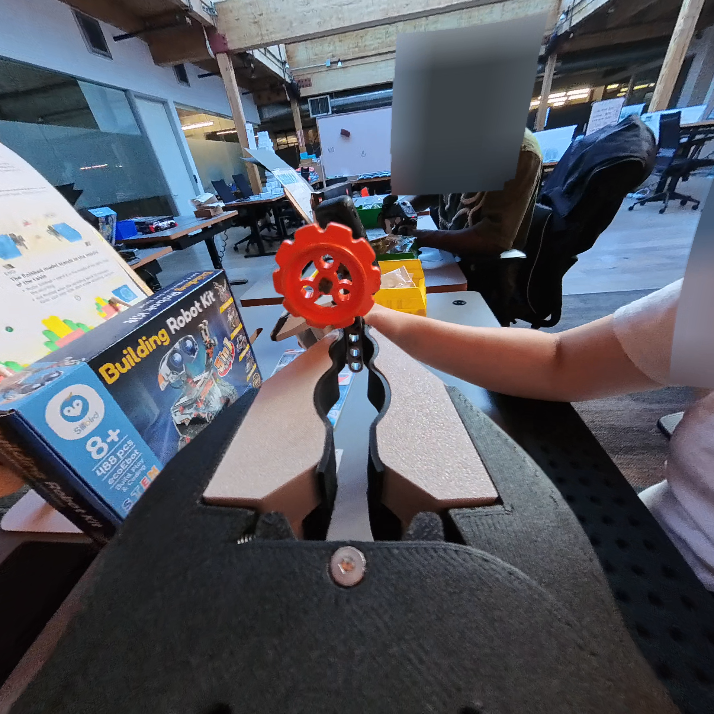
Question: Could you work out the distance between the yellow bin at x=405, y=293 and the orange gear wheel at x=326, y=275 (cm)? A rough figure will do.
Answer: Close to 56 cm.

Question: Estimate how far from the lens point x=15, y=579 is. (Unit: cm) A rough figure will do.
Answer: Around 33 cm.

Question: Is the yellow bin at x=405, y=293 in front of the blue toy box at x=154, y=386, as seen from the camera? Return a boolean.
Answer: false

